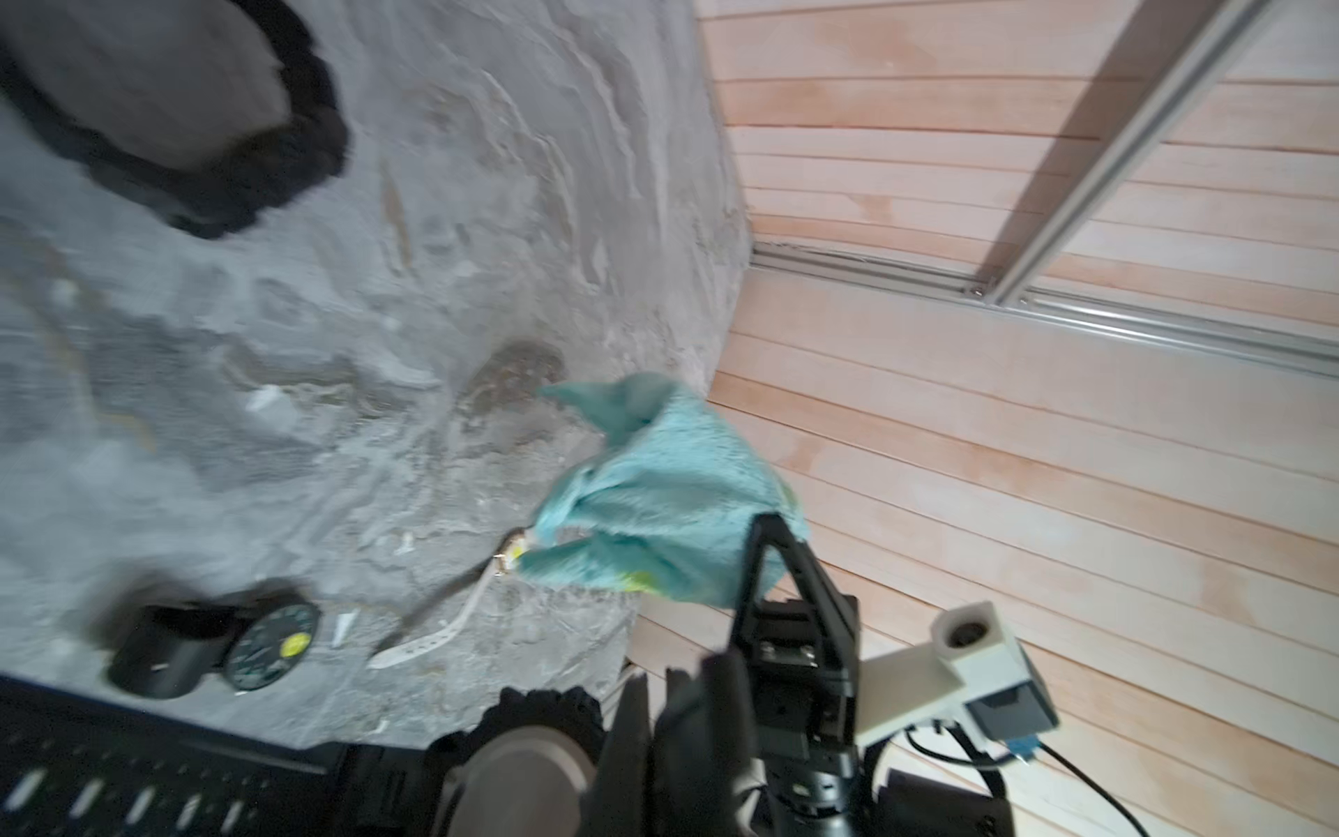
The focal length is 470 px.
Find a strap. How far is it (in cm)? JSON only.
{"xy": [206, 201], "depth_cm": 12.9}
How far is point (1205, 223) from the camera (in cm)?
47.9
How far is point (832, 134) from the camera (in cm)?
53.1
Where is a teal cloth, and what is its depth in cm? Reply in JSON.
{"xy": [662, 501], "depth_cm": 24.8}
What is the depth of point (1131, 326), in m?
0.63
